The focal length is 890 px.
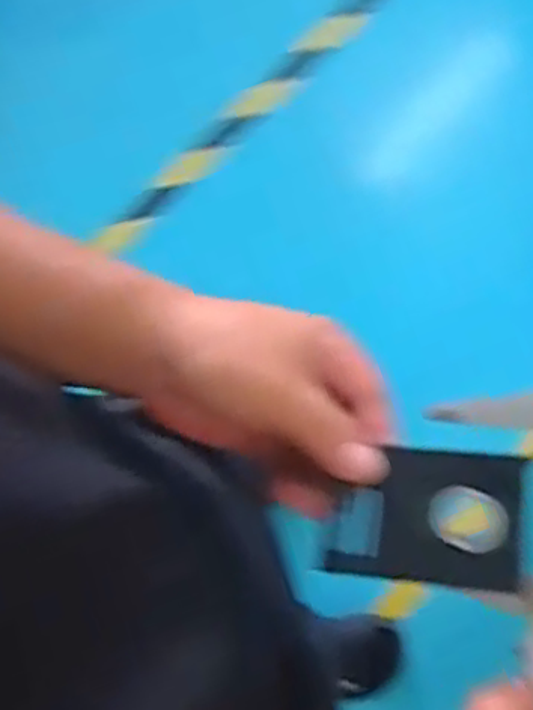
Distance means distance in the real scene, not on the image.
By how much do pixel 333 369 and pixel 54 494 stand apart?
5.39 inches

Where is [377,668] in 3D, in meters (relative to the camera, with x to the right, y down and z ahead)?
(0.154, 0.425, 1.251)

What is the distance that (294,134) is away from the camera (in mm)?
1397

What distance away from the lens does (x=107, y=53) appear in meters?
2.101

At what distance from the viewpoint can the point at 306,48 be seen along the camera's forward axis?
1.419 metres

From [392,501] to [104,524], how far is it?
0.123m

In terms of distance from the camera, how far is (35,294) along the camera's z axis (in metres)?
0.402

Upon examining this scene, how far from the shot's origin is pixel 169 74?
2.119 m

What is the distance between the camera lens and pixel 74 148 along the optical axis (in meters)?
2.225

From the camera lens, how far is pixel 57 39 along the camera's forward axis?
207.3cm

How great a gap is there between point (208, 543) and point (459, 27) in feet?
3.966

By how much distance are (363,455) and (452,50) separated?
1.195 metres

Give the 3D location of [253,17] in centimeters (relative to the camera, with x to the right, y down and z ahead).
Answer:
(-3.0, -78.4, 199.7)

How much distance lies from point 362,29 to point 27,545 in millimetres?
1269

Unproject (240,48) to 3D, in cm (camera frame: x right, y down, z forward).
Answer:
(-6.3, -73.0, 206.0)

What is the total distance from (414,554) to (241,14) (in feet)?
6.029

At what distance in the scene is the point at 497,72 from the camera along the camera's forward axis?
1.422 metres

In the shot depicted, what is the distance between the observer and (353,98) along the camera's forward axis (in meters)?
1.387
